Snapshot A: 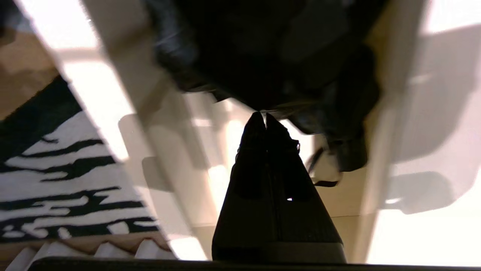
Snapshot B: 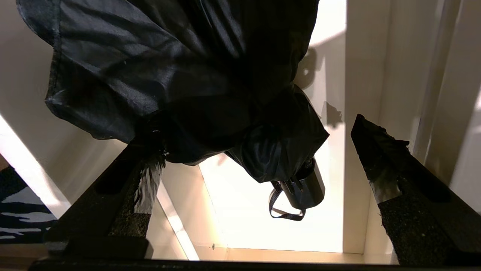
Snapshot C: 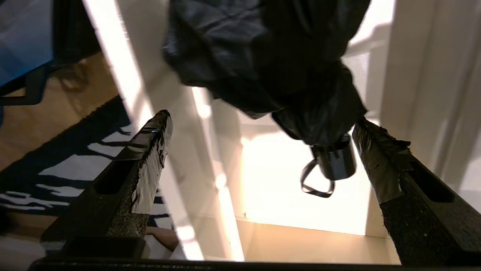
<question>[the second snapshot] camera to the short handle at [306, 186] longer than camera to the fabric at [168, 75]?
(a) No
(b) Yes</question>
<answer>b</answer>
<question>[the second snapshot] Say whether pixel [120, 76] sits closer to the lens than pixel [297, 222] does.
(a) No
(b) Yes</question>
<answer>b</answer>
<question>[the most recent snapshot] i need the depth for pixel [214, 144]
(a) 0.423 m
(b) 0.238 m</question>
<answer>b</answer>
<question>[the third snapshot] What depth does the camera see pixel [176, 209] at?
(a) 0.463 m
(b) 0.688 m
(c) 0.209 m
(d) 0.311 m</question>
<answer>c</answer>
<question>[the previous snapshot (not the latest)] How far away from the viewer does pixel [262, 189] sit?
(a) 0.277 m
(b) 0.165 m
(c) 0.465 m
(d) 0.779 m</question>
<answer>a</answer>
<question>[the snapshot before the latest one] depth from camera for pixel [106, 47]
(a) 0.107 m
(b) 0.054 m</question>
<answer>a</answer>
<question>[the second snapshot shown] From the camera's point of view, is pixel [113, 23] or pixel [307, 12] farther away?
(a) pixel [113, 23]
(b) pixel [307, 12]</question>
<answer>b</answer>
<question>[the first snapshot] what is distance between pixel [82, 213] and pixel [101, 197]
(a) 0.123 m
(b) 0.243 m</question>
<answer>a</answer>
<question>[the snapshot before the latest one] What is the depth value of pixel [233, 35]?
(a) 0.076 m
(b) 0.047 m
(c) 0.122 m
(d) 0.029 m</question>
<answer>c</answer>
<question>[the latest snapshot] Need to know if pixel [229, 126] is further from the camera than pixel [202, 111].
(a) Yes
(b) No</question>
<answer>a</answer>
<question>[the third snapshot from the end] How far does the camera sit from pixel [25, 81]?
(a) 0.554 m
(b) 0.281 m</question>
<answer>a</answer>
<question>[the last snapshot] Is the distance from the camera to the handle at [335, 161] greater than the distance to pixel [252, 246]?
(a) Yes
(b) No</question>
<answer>b</answer>
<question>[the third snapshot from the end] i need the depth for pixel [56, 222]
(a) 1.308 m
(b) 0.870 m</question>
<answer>b</answer>
